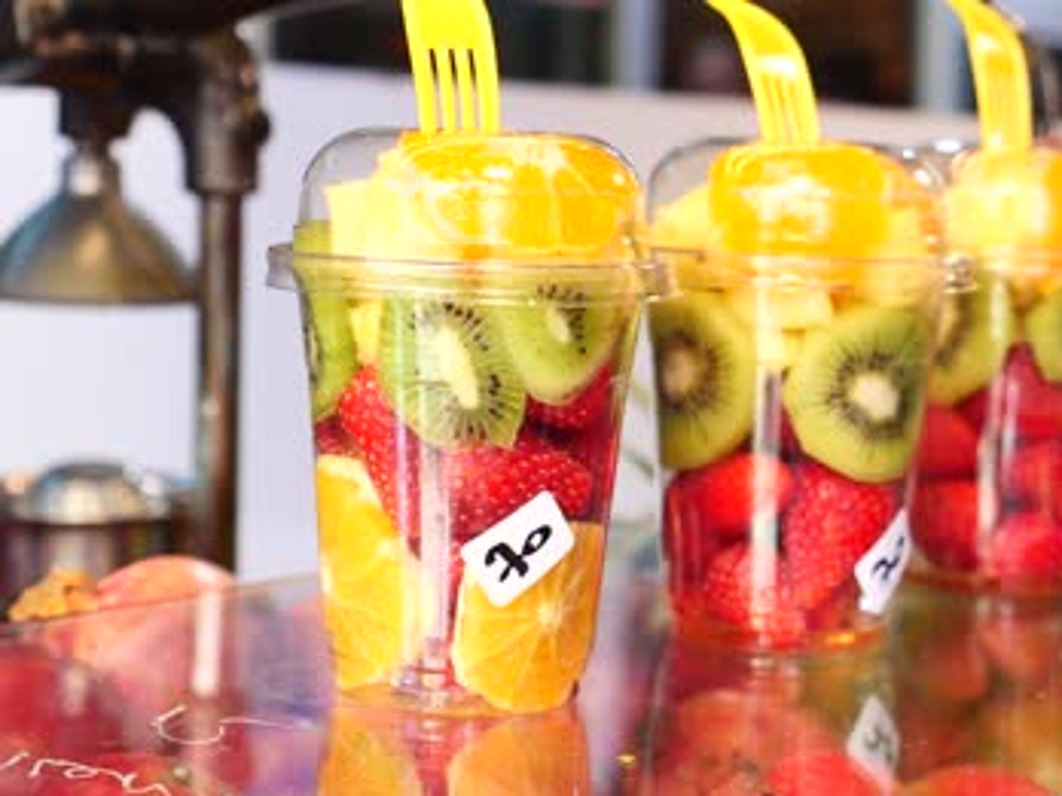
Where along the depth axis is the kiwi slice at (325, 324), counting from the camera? Approximately 85.7 centimetres.
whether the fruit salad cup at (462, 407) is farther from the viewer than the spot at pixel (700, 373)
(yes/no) No.
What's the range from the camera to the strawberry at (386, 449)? Approximately 84.6 centimetres.
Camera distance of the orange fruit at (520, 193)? Approximately 82.9 centimetres.
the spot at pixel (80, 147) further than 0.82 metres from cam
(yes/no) Yes.
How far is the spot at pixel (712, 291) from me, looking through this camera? Approximately 94.7 centimetres.
